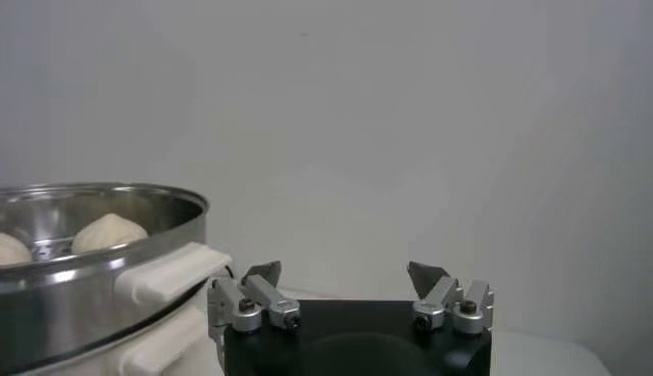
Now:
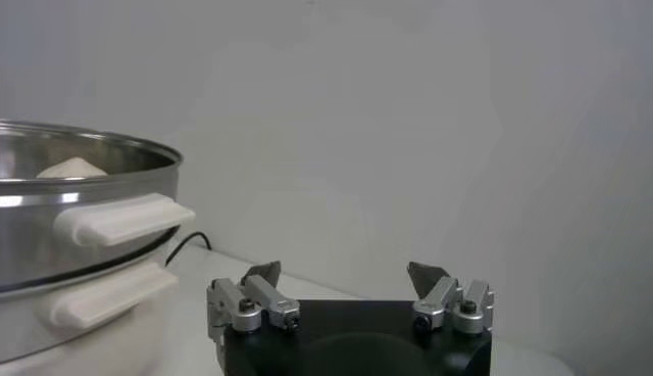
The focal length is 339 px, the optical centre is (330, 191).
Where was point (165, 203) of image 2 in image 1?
[203, 252]
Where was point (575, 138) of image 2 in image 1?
[570, 136]
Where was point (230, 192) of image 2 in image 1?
[246, 221]
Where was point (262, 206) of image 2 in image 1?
[279, 231]
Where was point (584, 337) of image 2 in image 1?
[603, 324]
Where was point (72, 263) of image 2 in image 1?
[131, 319]
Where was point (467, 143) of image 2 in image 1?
[468, 151]
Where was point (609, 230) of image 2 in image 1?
[614, 219]
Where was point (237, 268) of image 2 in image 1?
hidden
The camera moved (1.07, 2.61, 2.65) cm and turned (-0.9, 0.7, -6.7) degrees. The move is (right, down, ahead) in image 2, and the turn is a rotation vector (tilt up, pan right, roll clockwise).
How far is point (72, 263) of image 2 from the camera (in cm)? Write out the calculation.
In image 1: (131, 319)
Lens distortion: small
Without the rotation = (131, 319) rotated by (0.9, -0.7, 6.7) degrees = (113, 290)
Disparity in x = 113 - 72 = 41 px
Pixels from centre = 113 - 330 = -217 px
Depth = (focal length · move right - pixels from centre · move ahead) / disparity = (339 · 1.07 - (-217) · 2.65) / 41 = (362.73 - (-575.05)) / 41 = 937.78 / 41 = 22.9 cm
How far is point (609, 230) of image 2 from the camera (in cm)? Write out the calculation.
In image 1: (614, 219)
Lens distortion: small
Without the rotation = (614, 219) rotated by (0.9, -0.7, 6.7) degrees = (602, 246)
Disparity in y = 246 - 230 = 16 px
Pixels from centre = 246 - 191 = 55 px
Depth = (focal length · move down - pixels from centre · move ahead) / disparity = (339 · 2.61 - 55 · 2.65) / 16 = (884.79 - 145.75) / 16 = 739.04 / 16 = 46.2 cm
